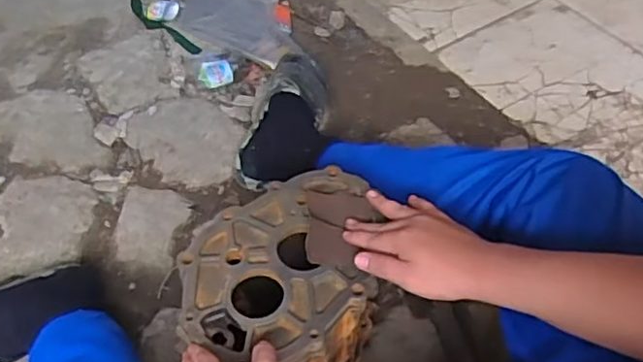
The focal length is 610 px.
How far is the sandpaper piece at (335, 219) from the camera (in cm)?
72.3
